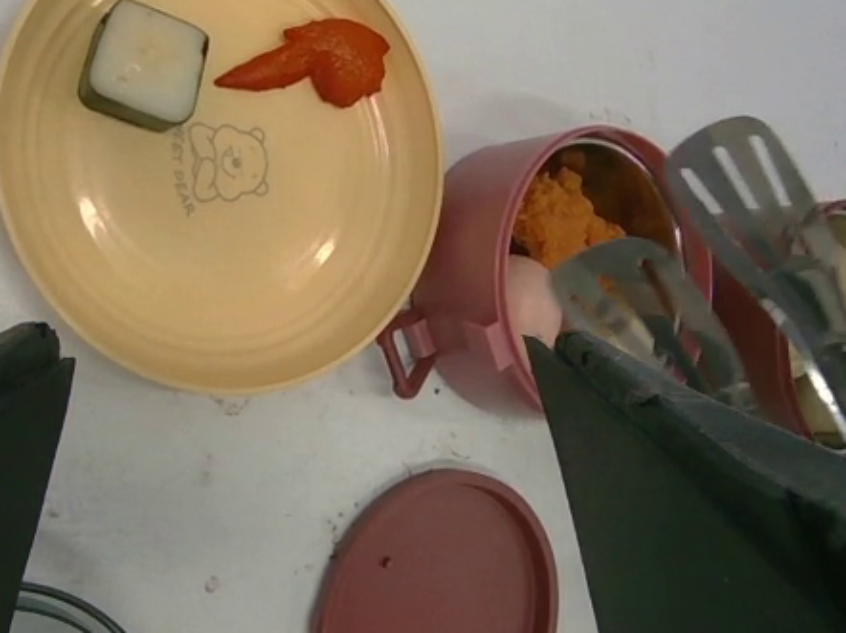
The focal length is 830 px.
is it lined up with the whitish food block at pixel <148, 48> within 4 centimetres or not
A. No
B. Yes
A
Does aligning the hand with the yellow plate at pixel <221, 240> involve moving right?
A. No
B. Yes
A
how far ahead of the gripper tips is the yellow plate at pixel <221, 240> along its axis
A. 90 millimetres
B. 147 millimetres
B
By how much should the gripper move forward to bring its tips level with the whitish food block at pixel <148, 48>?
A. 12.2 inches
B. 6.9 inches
B
